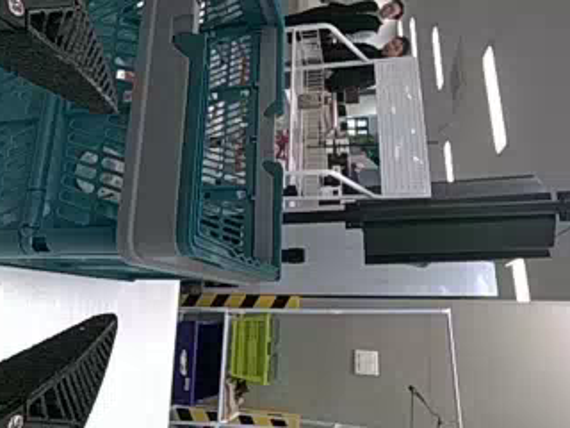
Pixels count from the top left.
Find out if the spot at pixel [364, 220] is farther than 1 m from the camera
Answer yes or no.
Yes.
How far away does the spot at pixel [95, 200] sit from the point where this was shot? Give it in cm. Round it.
31
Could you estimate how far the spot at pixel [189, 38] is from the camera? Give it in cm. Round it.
31
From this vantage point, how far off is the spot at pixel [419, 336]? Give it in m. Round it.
2.10
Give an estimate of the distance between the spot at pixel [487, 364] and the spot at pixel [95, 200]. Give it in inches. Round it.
87
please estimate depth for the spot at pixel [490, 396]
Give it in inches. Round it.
77
